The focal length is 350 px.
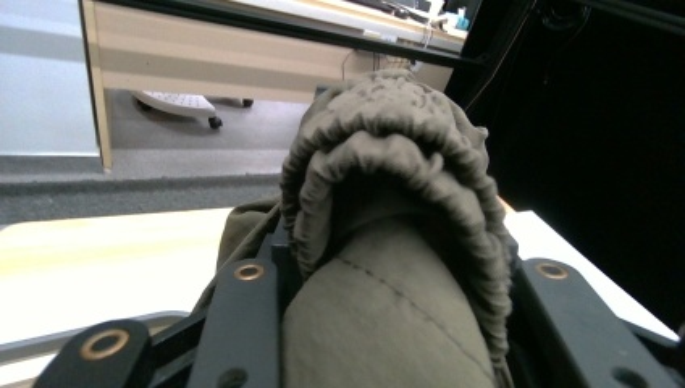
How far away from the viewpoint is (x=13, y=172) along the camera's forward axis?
1167 millimetres

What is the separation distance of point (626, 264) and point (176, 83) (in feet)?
5.355

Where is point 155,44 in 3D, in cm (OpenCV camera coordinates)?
(-62.8, -50.2, 116.8)

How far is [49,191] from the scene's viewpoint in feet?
3.806

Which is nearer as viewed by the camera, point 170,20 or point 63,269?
point 63,269

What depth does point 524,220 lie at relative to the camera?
0.658 m

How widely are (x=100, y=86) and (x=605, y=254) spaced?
1.758m

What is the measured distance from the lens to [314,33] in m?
1.067

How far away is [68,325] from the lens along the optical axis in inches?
11.51

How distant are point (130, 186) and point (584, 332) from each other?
147.9 centimetres

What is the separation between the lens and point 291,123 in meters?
2.057

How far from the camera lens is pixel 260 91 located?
1.445m

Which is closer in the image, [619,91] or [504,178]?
[619,91]

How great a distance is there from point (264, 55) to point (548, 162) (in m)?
1.193

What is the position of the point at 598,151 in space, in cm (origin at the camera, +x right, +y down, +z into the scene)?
(88.9, -15.0, 121.0)

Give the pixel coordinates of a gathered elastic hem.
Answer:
(404,173)

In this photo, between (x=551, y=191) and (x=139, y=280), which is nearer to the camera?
(x=139, y=280)

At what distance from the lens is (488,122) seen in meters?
1.534
